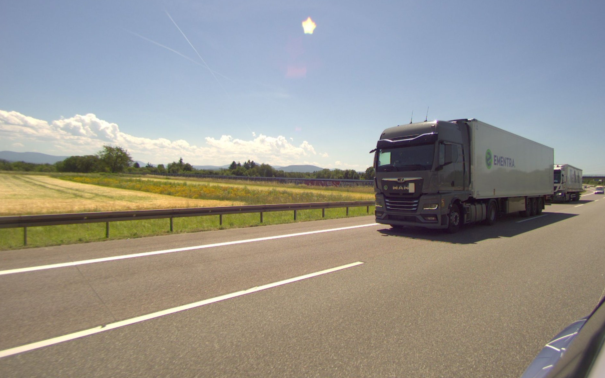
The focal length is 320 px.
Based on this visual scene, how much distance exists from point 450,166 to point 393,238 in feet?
10.4

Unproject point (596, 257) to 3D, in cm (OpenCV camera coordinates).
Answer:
(619, 139, 683)

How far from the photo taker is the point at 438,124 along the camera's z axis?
10503mm

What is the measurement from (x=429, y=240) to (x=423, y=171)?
246 cm

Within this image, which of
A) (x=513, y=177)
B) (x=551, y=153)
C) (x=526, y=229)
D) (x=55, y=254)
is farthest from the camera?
(x=551, y=153)

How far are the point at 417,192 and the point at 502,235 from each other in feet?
9.20

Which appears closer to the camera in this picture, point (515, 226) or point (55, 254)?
point (55, 254)

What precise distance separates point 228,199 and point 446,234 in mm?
19551

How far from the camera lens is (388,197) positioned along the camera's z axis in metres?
11.6

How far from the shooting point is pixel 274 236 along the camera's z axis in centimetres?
979

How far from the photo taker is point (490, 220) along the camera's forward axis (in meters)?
13.0

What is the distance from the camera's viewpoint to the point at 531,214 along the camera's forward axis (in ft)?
56.4

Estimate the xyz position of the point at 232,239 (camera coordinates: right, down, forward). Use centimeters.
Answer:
(-205, 142, 939)

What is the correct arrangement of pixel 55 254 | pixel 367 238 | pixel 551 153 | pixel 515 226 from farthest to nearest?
pixel 551 153
pixel 515 226
pixel 367 238
pixel 55 254

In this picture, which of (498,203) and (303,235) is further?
(498,203)

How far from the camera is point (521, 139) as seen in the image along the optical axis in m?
15.5

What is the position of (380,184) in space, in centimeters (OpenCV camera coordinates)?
(289, -14, 1190)

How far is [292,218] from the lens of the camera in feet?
52.3

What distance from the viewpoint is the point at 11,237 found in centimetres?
1129

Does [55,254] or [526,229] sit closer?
[55,254]

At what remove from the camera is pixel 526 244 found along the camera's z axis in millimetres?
8394

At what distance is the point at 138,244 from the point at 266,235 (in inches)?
142

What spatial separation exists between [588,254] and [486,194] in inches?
223
